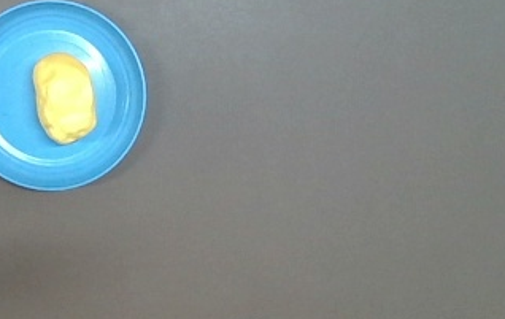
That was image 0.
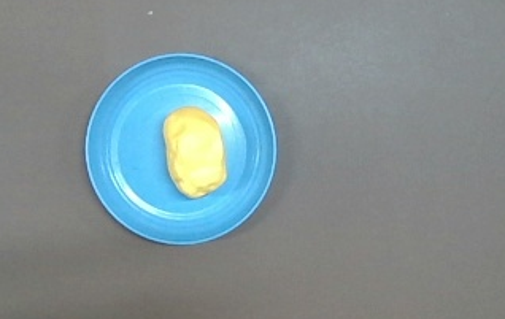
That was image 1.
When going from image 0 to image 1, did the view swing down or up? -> Up.
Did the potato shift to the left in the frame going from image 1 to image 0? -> Yes.
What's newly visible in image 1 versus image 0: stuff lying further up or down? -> Up.
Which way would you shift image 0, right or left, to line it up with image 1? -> Right.
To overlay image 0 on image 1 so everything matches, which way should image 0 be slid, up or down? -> Down.
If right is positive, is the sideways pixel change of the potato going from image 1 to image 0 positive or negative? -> Negative.
